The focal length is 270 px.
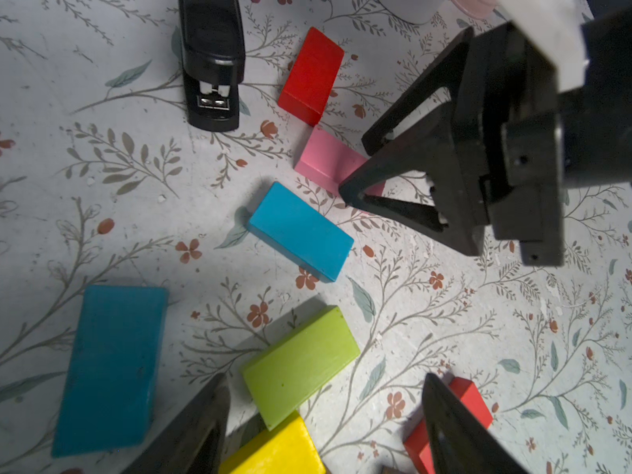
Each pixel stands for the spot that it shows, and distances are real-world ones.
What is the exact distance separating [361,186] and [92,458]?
0.554 ft

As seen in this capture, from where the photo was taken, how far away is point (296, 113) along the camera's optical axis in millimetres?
182

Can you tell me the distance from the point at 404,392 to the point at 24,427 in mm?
188

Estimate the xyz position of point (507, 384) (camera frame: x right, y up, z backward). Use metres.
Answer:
(0.153, -0.111, -0.207)

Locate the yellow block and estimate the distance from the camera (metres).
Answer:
(274, 450), 0.127 metres

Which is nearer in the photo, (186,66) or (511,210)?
(511,210)

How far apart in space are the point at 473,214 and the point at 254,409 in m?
0.140

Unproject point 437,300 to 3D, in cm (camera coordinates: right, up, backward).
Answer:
(9.2, -4.5, -19.8)

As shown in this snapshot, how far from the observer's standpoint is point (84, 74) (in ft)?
0.470

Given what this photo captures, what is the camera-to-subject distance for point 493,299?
0.220 m

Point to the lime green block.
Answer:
[301, 361]

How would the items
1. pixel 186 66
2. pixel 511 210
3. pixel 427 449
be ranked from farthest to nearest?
pixel 427 449 → pixel 186 66 → pixel 511 210

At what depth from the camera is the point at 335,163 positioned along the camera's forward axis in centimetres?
17.3

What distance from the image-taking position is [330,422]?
15.3cm

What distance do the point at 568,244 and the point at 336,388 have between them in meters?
0.299

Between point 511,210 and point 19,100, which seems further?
point 19,100

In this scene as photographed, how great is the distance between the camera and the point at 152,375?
11.8 centimetres

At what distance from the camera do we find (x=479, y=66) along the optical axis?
0.104 m

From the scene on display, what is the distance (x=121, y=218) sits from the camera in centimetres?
13.6
